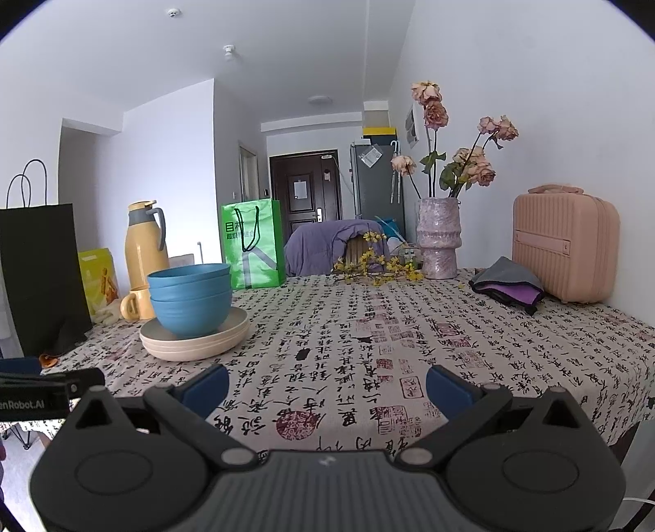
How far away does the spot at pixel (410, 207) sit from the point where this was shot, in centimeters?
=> 295.0 centimeters
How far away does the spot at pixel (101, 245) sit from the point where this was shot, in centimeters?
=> 312.9 centimeters
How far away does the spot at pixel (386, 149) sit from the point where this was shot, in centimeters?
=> 310.3 centimeters
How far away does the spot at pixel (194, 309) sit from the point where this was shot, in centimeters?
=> 42.7 centimeters
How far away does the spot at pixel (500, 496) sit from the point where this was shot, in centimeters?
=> 4.0 centimeters
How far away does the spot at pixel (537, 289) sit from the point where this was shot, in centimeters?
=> 50.5 centimeters
